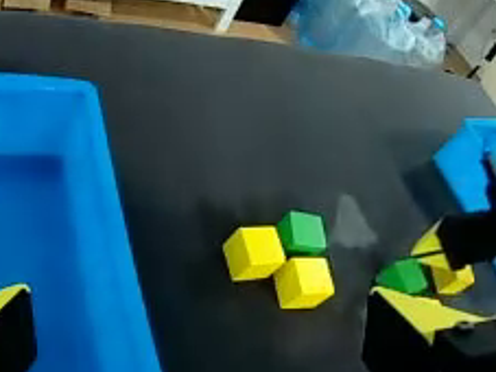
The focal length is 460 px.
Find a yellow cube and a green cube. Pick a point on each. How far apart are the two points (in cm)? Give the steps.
Yellow cube: at (252, 248), depth: about 31.4 cm
Green cube: at (300, 230), depth: about 34.2 cm
Gap in the image plane: about 4.1 cm
Depth gap = 34.2 - 31.4 = 2.8 cm
Distance = sqrt(gap in the image plane^2 + depth gap^2) = sqrt(4.1^2 + 2.8^2) = 5.0 cm
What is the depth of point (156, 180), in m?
0.357
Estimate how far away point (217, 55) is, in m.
0.499
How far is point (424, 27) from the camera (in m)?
1.834
